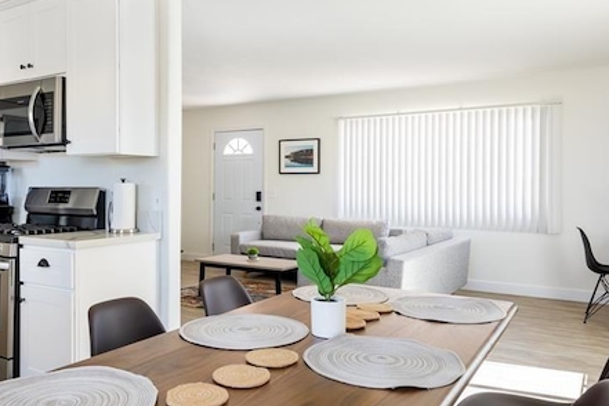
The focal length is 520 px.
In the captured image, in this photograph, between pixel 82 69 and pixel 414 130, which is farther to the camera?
pixel 414 130

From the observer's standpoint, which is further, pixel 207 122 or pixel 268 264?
pixel 207 122

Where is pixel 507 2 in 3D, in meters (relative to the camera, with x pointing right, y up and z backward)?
(1.38, 1.37, -3.67)

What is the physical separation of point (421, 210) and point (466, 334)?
5212mm

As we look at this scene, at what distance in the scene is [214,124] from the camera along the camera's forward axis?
837cm

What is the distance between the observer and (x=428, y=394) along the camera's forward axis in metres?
1.18

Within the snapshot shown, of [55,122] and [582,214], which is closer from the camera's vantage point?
[55,122]

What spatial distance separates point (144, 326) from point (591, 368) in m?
3.20

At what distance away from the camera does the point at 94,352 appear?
1.71 meters

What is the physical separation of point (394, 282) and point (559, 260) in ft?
8.19

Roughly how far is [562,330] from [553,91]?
2.76m

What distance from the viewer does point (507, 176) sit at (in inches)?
246

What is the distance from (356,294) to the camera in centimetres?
220

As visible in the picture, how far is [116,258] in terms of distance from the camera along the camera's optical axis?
2.95 metres

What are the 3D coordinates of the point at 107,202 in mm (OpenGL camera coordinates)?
(-1353, 4, -3465)

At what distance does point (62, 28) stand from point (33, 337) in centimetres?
190

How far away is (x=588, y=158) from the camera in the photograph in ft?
19.2

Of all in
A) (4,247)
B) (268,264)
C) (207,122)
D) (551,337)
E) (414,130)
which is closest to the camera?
(4,247)

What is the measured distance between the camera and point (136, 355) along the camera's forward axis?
139 cm

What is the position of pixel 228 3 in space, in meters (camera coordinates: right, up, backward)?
(-0.54, 1.41, -3.64)

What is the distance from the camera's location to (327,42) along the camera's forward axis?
4.61m

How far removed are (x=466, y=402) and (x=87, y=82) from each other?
2.67m

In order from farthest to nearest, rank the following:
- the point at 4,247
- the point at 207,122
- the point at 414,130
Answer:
the point at 207,122
the point at 414,130
the point at 4,247
